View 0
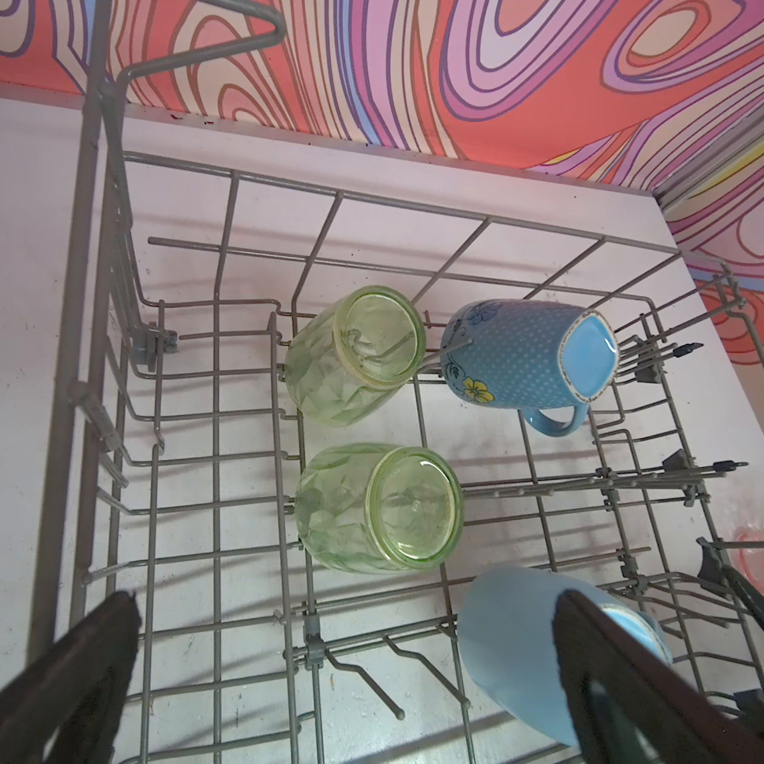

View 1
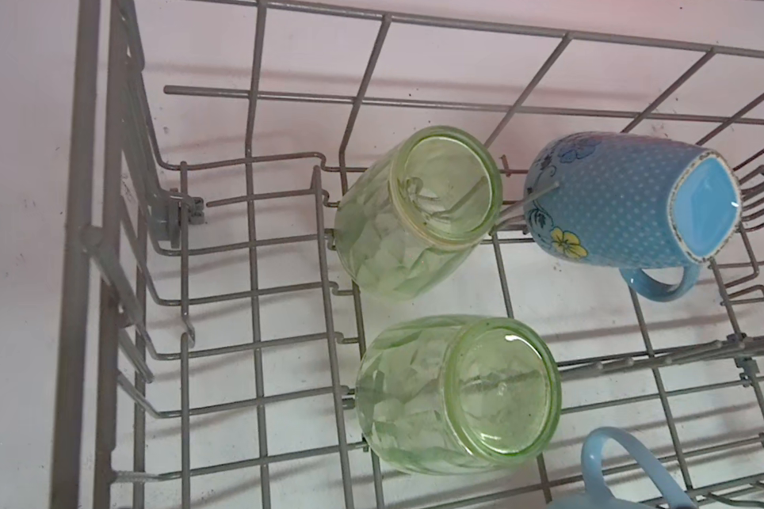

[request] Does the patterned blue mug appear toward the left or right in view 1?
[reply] Right
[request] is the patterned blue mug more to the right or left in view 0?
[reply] Right
